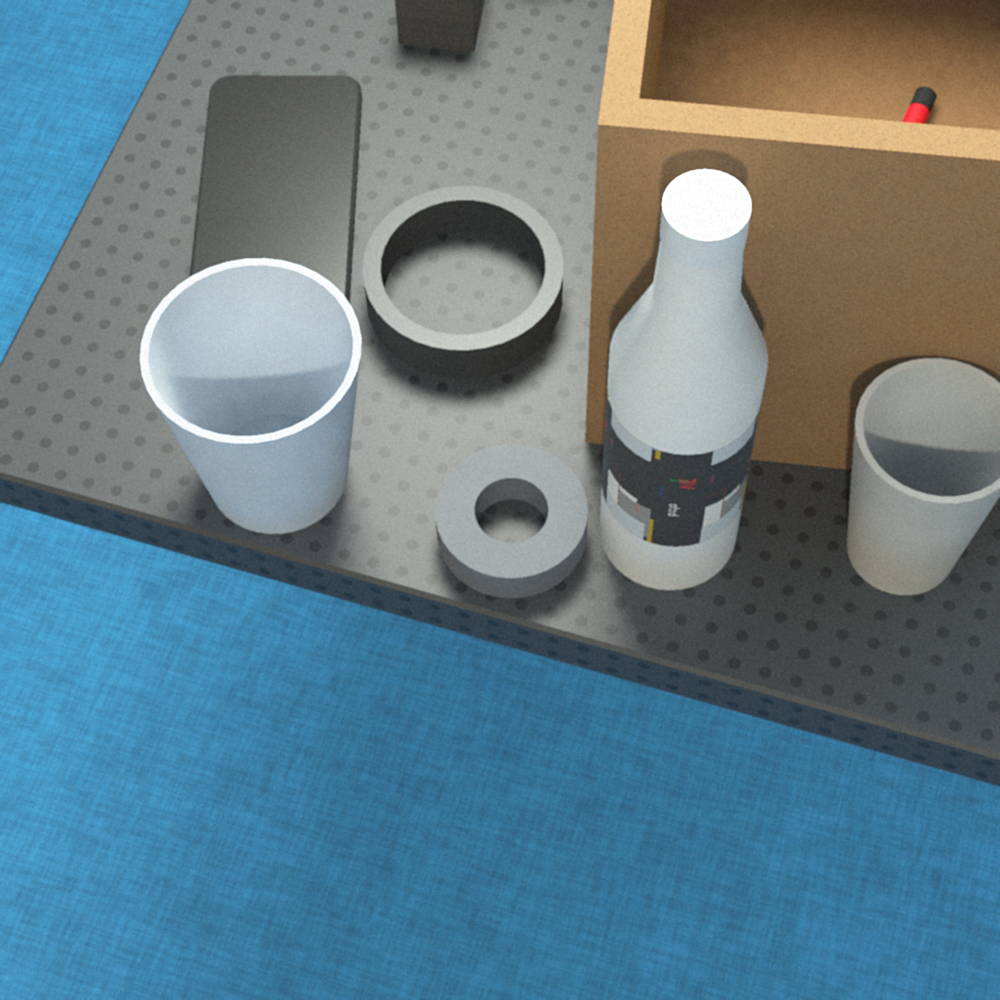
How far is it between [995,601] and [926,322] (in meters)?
0.141

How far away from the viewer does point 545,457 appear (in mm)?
884

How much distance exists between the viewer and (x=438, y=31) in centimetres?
101.3

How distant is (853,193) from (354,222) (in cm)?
30.8

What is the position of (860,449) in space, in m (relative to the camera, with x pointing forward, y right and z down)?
(0.791, 0.141, -0.020)

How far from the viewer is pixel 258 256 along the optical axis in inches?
37.49

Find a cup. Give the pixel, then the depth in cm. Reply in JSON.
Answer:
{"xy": [256, 382], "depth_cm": 89.5}

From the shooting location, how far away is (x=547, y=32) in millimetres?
1028

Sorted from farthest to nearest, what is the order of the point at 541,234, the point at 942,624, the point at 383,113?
the point at 383,113 → the point at 541,234 → the point at 942,624

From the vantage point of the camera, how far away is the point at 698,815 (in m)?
1.676

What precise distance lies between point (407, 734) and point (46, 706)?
1.022 feet

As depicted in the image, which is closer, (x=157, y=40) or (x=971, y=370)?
(x=971, y=370)

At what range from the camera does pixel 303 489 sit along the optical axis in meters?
0.852

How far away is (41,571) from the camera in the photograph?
5.894ft

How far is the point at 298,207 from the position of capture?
3.169 feet

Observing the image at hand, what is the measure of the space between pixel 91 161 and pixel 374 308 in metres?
1.185

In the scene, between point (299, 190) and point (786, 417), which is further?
point (299, 190)

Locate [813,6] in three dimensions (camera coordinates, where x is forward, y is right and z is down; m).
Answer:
(1.030, 0.160, -0.251)
